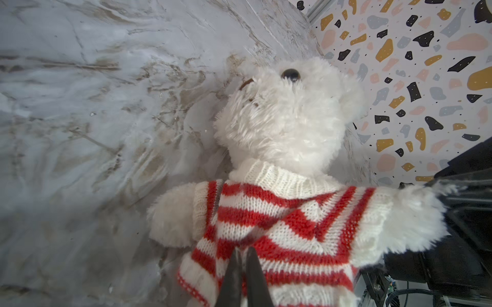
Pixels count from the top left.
The fluffy cream teddy bear: how far in front of the fingers, along the direction the hand points?
The forward offset of the fluffy cream teddy bear from the gripper's fingertips along the gripper's axis is 15 millimeters.
For the fluffy cream teddy bear, give the up-or-down offset from the gripper's boresight in the wrist image.
In gripper coordinates, the vertical delta from the gripper's pointing axis to the fluffy cream teddy bear is 7 millimeters up.
left or right for the fluffy cream teddy bear
To bring the tool in line with the fluffy cream teddy bear, nudge it right.
